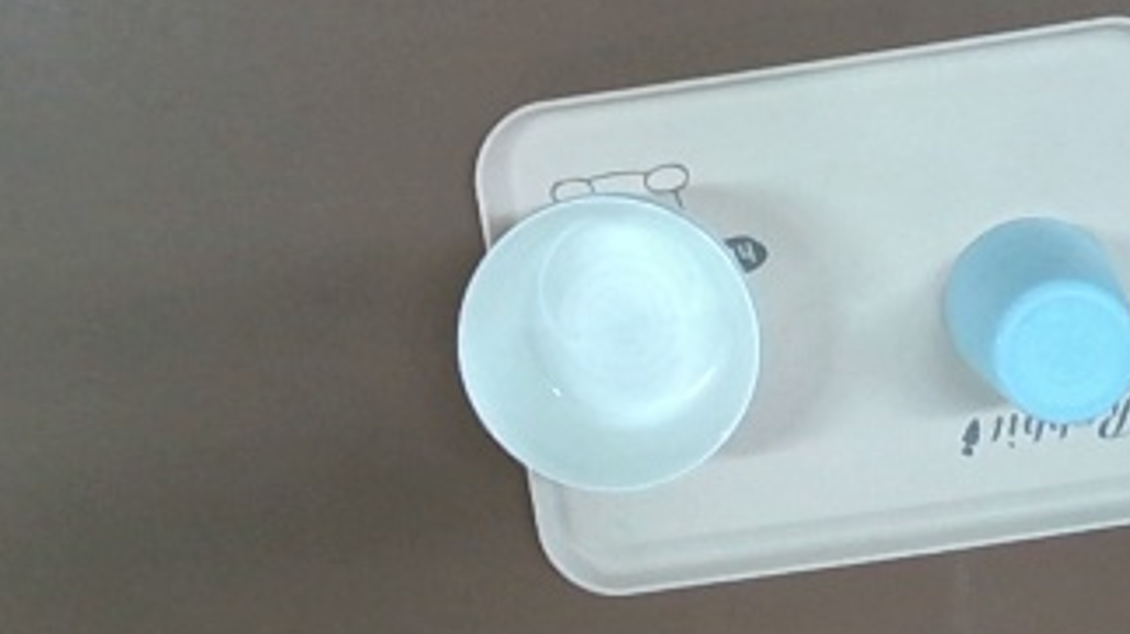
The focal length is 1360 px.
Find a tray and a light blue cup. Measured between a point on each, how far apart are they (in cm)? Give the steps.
Tray: pixel (841, 173), depth ≈ 58.0 cm
Light blue cup: pixel (1044, 324), depth ≈ 50.1 cm
Difference in the image plane ≈ 9.0 cm
Depth difference = 58.0 − 50.1 = 7.9 cm
Total distance = √(difference in the image plane² + depth difference²) = √(9.0² + 7.9²) = 12.0 cm
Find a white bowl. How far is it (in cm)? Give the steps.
Position in the image: (606, 331)
Opposite edges: (460, 343), (757, 343)
Apparent span = 757 − 460 = 297 px
Actual span ≈ 11.9 cm
Distance = focal length × actual span / apparent span = 1360 × 11.9 / 297 = 54.5 cm
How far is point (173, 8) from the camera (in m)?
0.577
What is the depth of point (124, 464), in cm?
60.2
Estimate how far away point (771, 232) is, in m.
0.584
